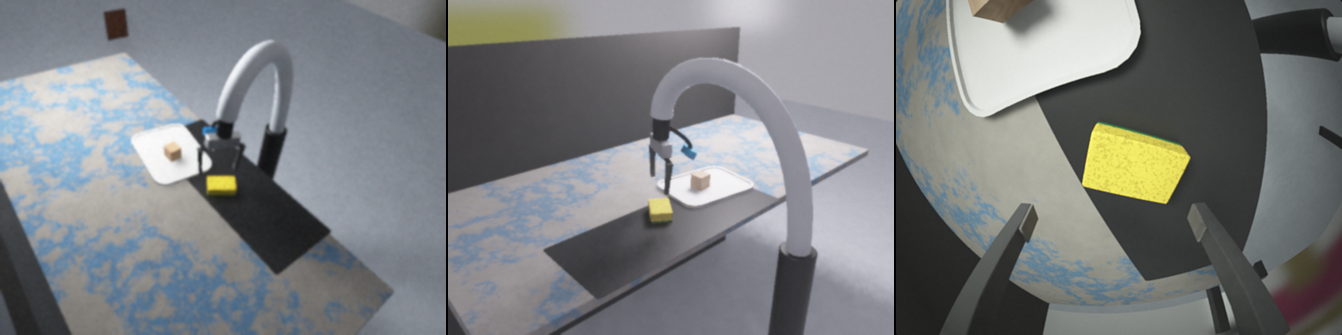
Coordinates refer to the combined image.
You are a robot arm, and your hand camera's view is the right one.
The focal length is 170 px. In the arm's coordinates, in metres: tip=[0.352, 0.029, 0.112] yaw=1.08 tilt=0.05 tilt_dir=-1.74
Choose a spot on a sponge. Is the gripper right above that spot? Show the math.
Sponge: at (1134, 163)
Spot straight below the gripper: (1115, 168)
Offset right in the picture ≈ 0.016 m
Offset up in the picture ≈ 0.005 m
Picture right, in the arm's axes = (cos(yaw), sin(yaw)) = (cos(1.08), sin(1.08)) = (0.471, 0.882)
Picture up, in the arm's axes = (-sin(yaw), cos(yaw)) = (-0.882, 0.471)
Move = offset right × picture right + offset up × picture up = 0.016 × (0.471, 0.882) + 0.005 × (-0.882, 0.471) = (0.003, 0.016) m
Target = tip + move = (0.352, 0.029) + (0.003, 0.016) = (0.355, 0.045) m
Length of the move = √(0.003² + 0.016²) = 0.016 m
Lined up (within 0.02 m)? 0.016 < 0.02, so yes
